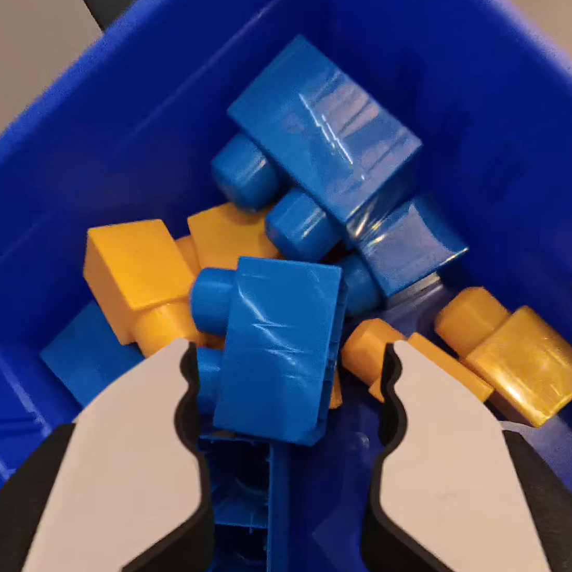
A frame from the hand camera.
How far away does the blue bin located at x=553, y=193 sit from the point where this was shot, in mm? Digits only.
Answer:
131
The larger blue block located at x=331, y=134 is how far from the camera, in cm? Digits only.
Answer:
16.0
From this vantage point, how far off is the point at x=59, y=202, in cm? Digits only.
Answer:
16.2
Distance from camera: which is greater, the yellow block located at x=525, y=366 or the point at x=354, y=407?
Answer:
point at x=354, y=407
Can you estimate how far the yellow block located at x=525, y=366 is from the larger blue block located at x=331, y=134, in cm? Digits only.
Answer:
11.3
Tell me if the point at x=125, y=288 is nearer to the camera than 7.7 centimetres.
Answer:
No
